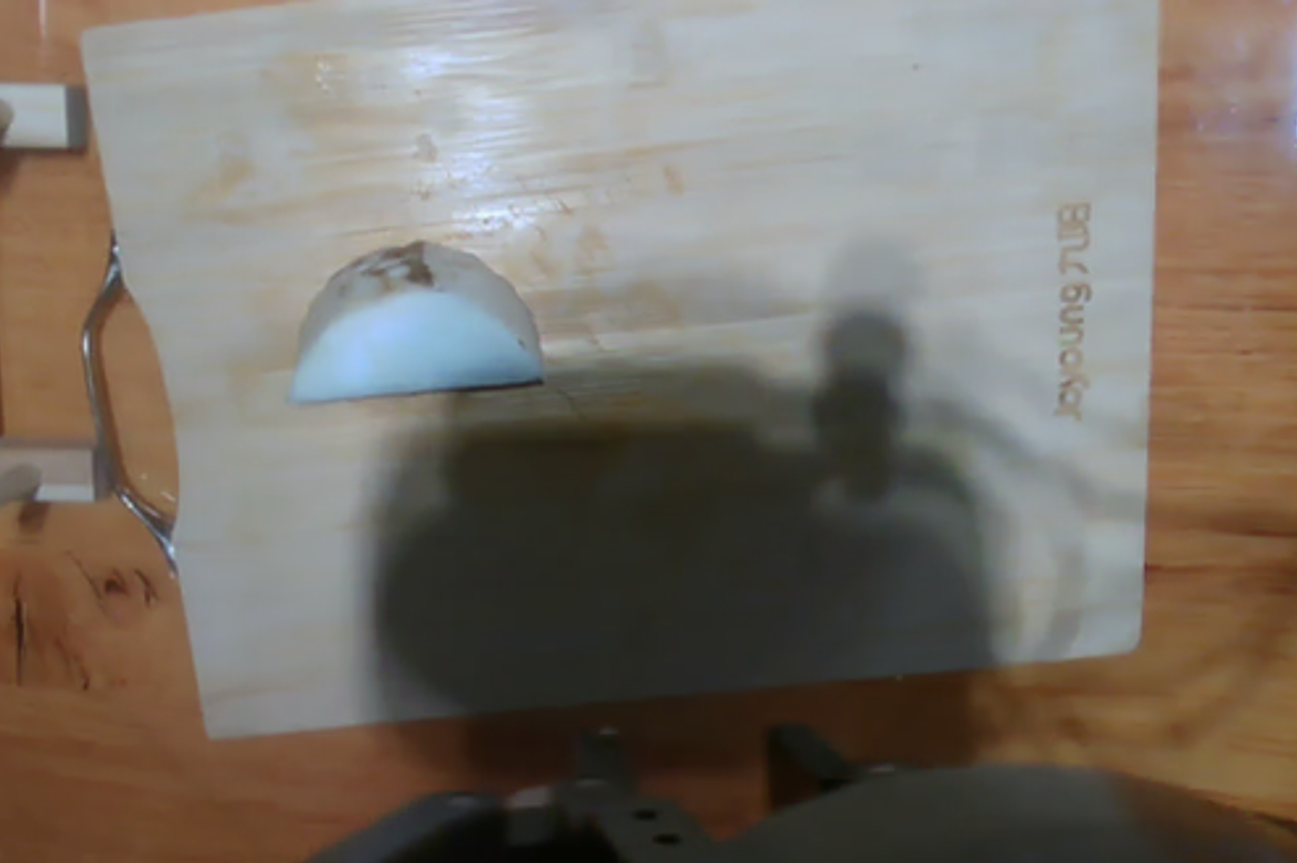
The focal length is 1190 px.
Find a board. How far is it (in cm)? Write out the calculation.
Pixel: (798, 196)
Edge pixels: (168, 378), (1150, 288)
Size in the image = √((1150 - 168)² + (378 - 288)²) = 986 px
Actual size ≈ 32.4 cm
Depth = focal length × actual size / size in the image = 1190 × 32.4 / 986 = 39.1 cm
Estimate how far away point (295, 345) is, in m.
0.39
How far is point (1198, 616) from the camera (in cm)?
42.1
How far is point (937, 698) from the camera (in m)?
0.43
